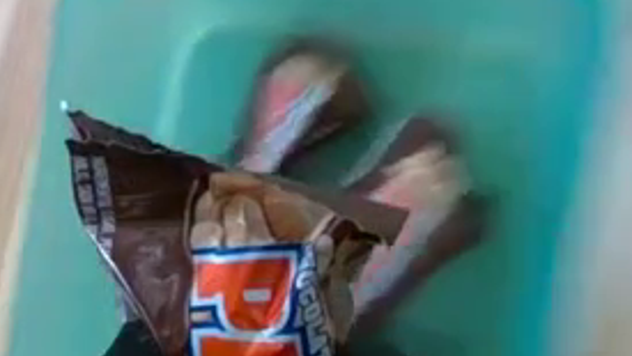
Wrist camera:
Depth estimate for point <437, 315>, please.
Answer:
22.5 centimetres
How far into the scene is point <584, 120>, counting from the camera?
Answer:
22.3 centimetres
please estimate depth for point <486, 233>
Answer:
22.4 centimetres
What's the z-distance of point <224, 334> from the camera?
Answer:
8.6 centimetres
What distance separates point <136, 125> from the camera?
Answer:
23.2 centimetres
Need the closer of point <424, 343> and point <201, 290> to the camera.
Answer:
point <201, 290>
